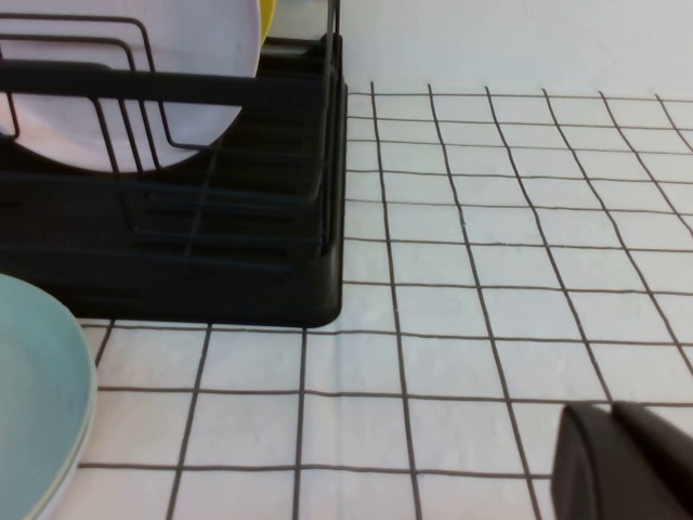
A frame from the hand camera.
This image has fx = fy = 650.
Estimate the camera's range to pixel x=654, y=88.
~61.4 centimetres
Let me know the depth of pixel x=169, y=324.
~36.9 centimetres
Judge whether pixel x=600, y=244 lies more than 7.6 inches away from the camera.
yes
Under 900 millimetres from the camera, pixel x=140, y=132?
yes
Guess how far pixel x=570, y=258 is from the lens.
~43.0 centimetres
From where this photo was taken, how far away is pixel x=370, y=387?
~34.2 centimetres
